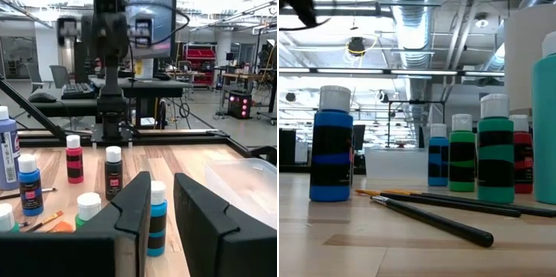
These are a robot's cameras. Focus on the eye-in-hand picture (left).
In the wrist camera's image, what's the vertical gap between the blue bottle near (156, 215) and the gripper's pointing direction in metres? 0.148 meters down
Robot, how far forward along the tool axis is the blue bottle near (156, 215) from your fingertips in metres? 0.170 meters
